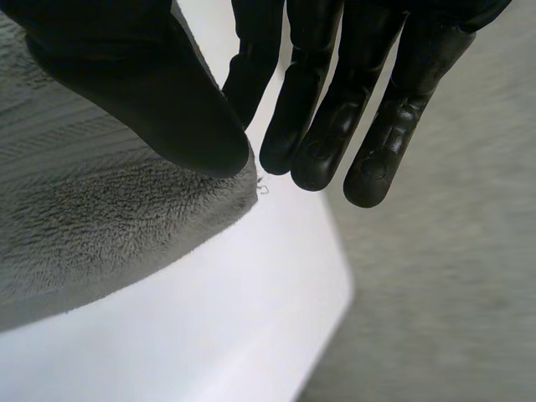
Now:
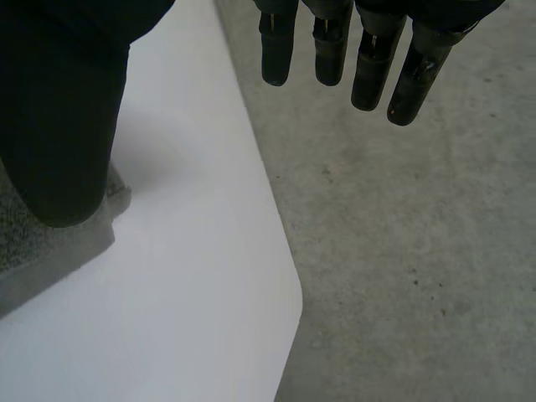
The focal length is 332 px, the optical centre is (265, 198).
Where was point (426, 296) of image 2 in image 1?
[465, 290]
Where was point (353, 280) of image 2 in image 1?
[396, 274]
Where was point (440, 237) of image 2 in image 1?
[473, 236]
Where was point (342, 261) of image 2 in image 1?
[387, 257]
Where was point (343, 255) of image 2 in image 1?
[387, 252]
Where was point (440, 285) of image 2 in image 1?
[478, 280]
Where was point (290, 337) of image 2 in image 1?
[337, 317]
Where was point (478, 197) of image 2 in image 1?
[507, 200]
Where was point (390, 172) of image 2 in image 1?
[423, 180]
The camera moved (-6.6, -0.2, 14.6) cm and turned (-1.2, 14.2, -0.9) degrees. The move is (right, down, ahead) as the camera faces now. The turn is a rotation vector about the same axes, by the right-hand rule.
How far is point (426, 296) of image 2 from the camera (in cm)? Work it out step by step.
In image 1: (465, 290)
Lens distortion: small
With the camera's turn undone = (465, 290) rotated by (1.2, -14.2, 0.9) degrees = (364, 276)
Disparity in x = 364 - 426 = -62 px
Pixels from centre = 364 - 265 = 99 px
Depth = (focal length * move right - pixels from centre * move ahead) / disparity = (332 * (-6.6) - 99 * 14.6) / (-62) = (-2191.2 - 1445.4) / (-62) = -3636.6 / (-62) = 58.7 cm
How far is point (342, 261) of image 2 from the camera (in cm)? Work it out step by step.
In image 1: (387, 257)
Lens distortion: small
With the camera's turn undone = (387, 257) rotated by (1.2, -14.2, 0.9) degrees = (299, 248)
Disparity in x = 299 - 342 = -43 px
Pixels from centre = 299 - 265 = 34 px
Depth = (focal length * move right - pixels from centre * move ahead) / disparity = (332 * (-6.6) - 34 * 14.6) / (-43) = (-2191.2 - 496.4) / (-43) = -2687.6 / (-43) = 62.5 cm
